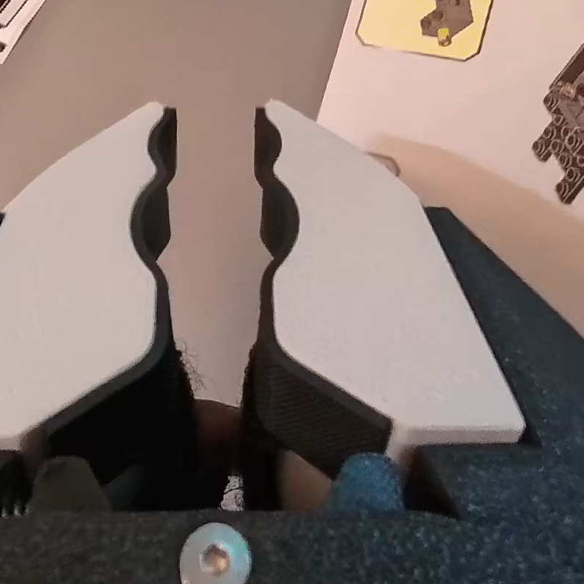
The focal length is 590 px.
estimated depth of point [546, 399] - 0.075 m.
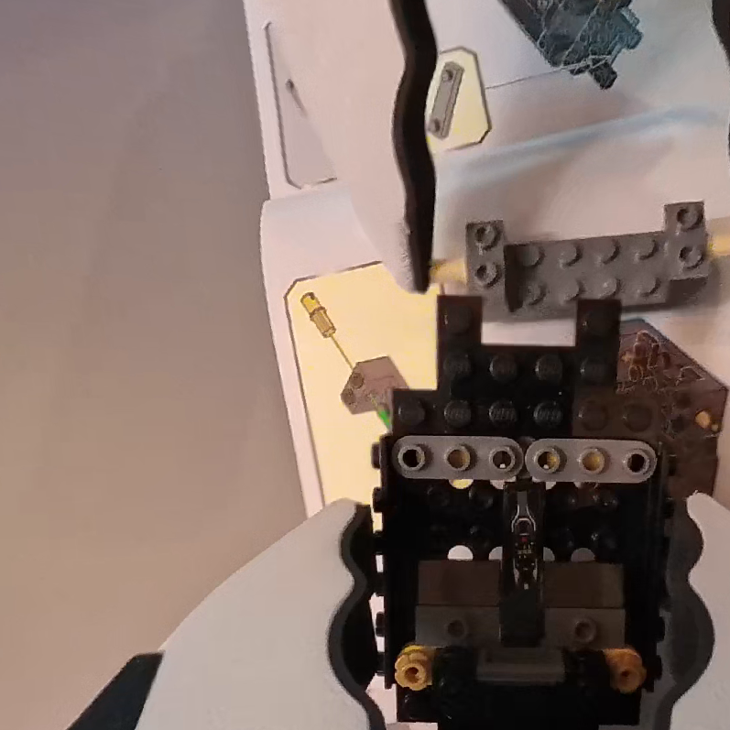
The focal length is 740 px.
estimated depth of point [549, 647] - 0.127 m.
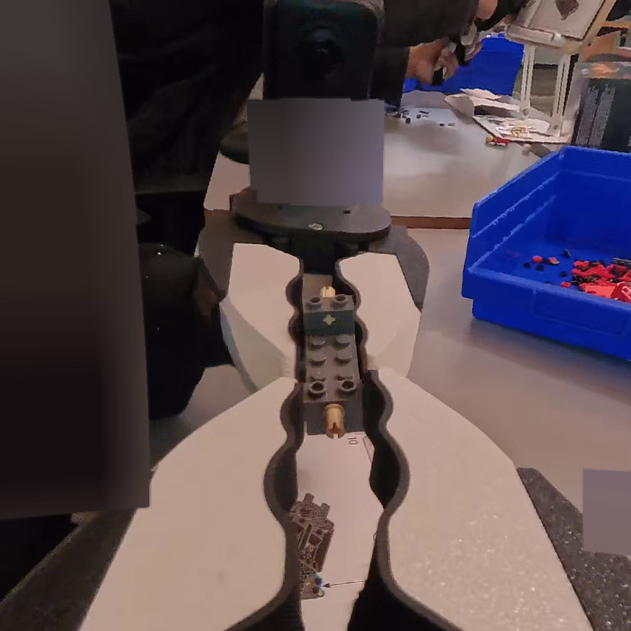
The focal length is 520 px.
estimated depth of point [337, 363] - 0.152 m.
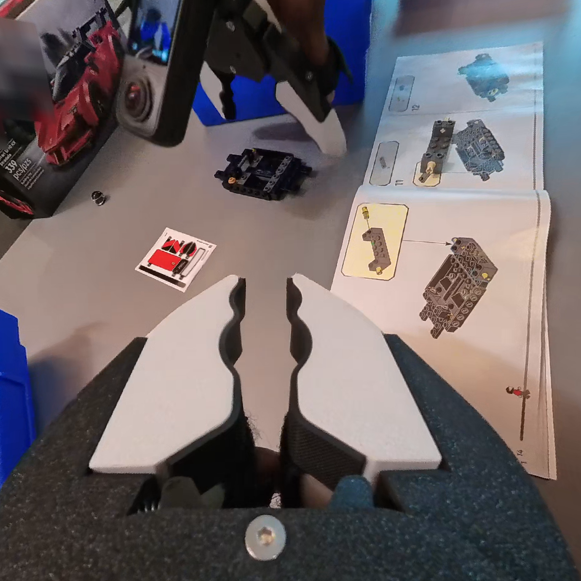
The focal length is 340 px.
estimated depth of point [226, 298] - 0.109 m.
